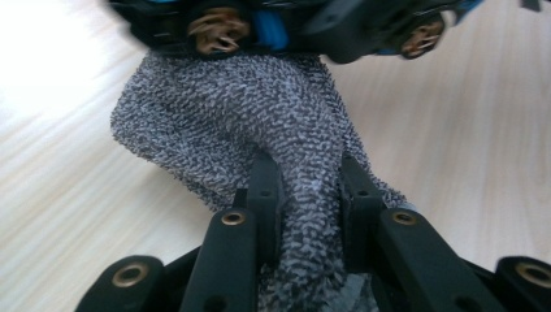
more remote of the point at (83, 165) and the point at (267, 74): The point at (83, 165).
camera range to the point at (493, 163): 19.6 centimetres.
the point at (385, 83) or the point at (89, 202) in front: The point at (89, 202).
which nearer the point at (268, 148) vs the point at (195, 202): The point at (268, 148).
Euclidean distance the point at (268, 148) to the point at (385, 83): 16.9 centimetres.
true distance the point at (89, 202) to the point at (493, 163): 25.6 centimetres.
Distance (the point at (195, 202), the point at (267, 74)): 9.2 centimetres.
